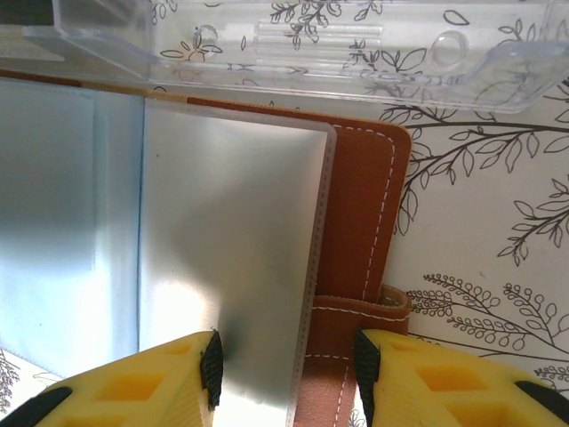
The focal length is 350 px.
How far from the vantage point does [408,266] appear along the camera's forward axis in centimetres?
9.0

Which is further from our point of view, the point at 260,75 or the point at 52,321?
the point at 52,321

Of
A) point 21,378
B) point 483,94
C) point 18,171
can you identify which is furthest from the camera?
point 21,378

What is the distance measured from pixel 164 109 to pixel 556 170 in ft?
0.30

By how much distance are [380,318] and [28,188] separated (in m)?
0.10

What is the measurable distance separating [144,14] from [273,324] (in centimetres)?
9.4

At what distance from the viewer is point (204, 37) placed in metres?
0.10

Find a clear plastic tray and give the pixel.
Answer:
(311, 53)

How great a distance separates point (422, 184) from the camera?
0.09 meters

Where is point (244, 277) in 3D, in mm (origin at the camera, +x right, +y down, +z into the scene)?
(-10, 16, 87)

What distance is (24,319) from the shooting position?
0.389 feet

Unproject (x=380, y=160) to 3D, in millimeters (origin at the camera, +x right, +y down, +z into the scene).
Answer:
(22, -12, 81)

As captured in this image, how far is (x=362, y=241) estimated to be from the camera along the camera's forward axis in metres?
0.08

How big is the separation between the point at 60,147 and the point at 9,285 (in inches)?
2.28

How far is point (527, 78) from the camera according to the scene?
0.07 metres

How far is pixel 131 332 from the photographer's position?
10.7 centimetres

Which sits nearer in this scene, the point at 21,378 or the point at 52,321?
the point at 52,321

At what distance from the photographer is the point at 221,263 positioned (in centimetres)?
8.8
